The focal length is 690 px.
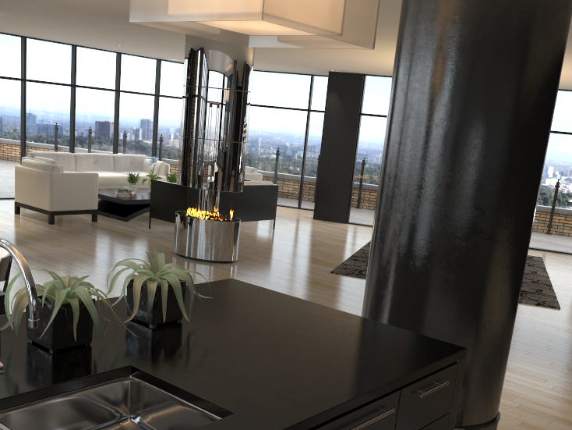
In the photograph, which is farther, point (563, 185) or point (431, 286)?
point (563, 185)

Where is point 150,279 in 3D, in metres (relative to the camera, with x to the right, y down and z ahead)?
(-0.47, 0.22, 2.37)

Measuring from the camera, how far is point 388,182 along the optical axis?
3.72 meters

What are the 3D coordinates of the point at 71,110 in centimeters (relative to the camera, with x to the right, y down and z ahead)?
(-394, -190, 1289)

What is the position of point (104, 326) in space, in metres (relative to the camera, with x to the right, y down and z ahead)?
(-0.61, 0.37, 2.29)

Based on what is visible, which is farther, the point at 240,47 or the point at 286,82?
the point at 286,82

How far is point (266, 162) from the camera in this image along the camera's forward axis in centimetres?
1488

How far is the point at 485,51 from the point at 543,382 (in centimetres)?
299

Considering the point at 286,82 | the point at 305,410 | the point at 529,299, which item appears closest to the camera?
the point at 305,410

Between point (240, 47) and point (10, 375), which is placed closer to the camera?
point (10, 375)

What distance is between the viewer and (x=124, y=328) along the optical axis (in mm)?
2294

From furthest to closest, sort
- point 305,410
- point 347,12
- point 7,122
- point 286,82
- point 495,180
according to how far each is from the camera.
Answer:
point 286,82 → point 7,122 → point 495,180 → point 347,12 → point 305,410

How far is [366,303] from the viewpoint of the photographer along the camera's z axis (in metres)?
3.86

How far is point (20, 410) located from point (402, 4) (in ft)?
9.33

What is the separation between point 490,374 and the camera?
3.79 metres

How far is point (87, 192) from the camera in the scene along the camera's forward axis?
1046 centimetres

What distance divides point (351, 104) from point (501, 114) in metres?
9.49

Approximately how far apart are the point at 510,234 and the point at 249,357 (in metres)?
2.05

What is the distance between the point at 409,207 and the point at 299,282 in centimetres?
437

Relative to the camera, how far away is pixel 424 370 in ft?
7.20

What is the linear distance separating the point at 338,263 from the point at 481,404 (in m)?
5.50

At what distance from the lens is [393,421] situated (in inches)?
82.3

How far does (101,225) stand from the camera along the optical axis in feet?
34.0
